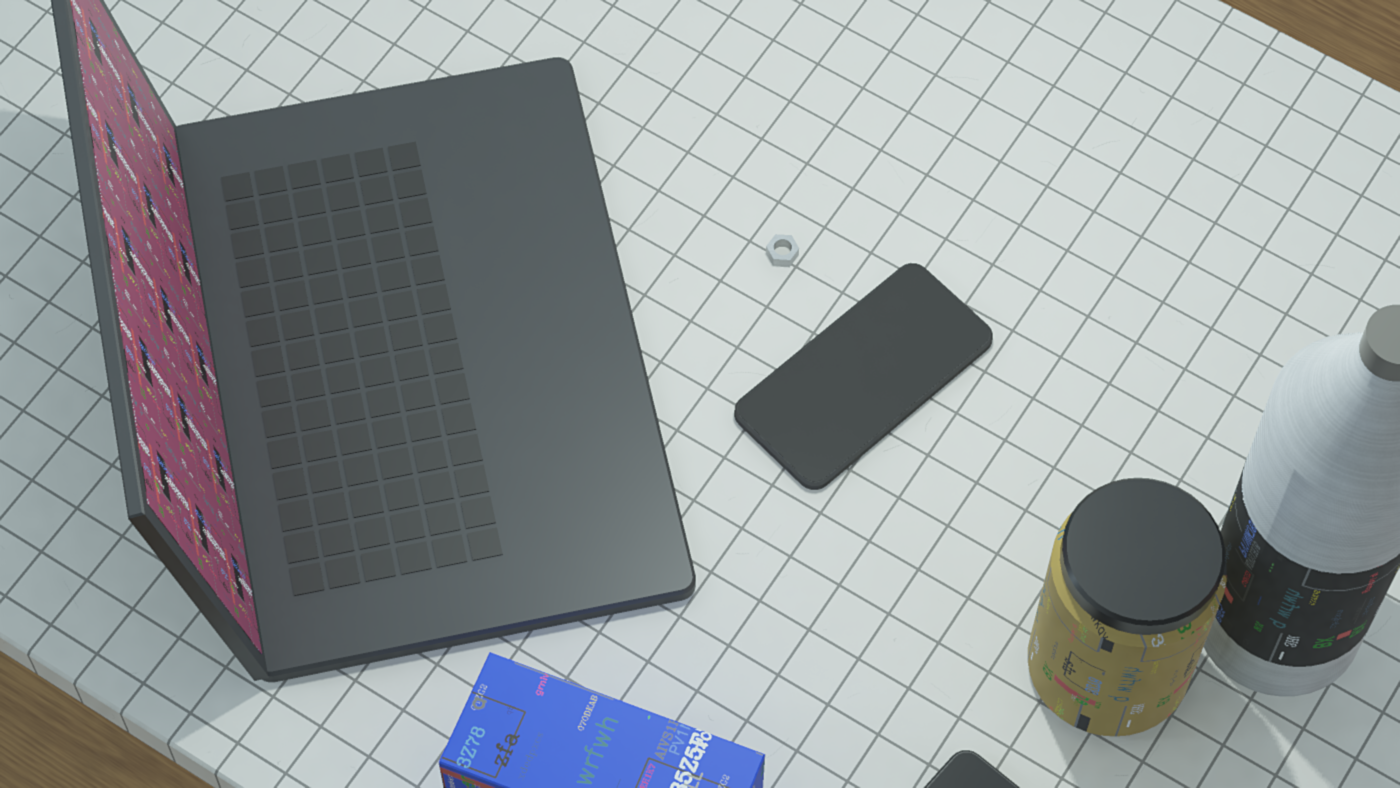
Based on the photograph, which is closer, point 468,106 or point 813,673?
point 813,673

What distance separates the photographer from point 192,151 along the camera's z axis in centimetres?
174.3

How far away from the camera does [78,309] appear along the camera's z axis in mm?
1709

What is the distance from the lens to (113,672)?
5.276 feet

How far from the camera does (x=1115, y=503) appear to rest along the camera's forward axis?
149.8 centimetres

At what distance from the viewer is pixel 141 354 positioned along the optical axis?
4.891 feet

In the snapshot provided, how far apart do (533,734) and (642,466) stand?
21.0 cm

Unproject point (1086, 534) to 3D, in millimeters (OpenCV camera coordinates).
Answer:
(187, 68, 1490)

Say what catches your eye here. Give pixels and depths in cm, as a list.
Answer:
- jar (1126, 606): 147.3 cm
- laptop (371, 360): 168.0 cm

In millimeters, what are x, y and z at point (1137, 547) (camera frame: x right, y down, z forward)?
(211, 74, 1487)

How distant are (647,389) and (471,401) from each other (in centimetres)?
9.6

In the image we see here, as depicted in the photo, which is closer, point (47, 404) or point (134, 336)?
point (134, 336)

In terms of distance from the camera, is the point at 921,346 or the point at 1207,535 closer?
the point at 1207,535

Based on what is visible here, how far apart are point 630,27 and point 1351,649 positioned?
55.5 centimetres

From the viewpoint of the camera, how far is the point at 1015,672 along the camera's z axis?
5.285ft

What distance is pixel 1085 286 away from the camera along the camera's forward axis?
1719mm

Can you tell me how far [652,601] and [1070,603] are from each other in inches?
9.47

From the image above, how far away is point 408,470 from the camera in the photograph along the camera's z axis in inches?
64.93
